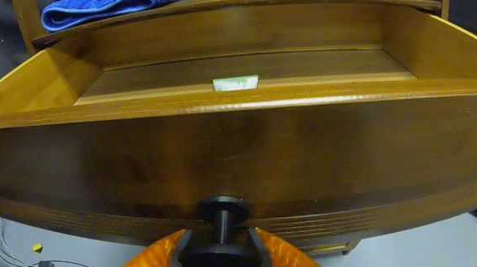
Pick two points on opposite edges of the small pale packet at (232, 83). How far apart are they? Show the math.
Real span ≈ 5.2 cm
Opposite edges: (213, 85), (257, 81)
Span in the image = sqrt((257 - 213)^2 + (85 - 81)^2) = 44 px
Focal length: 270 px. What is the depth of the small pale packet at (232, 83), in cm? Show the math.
Distance = focal length * real span / span in the image = 270 * 5.2 / 44 = 31.9 cm
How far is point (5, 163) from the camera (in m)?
0.135
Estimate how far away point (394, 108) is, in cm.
10.2
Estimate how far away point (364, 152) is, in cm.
11.5
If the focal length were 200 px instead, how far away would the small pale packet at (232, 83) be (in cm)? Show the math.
Distance = focal length * real span / span in the image = 200 * 5.2 / 44 = 23.6 cm
